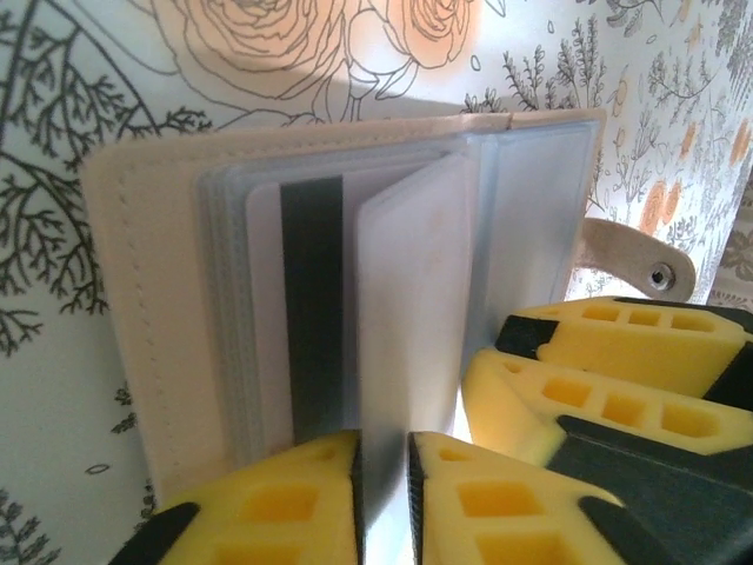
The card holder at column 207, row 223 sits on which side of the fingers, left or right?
Hmm, left.
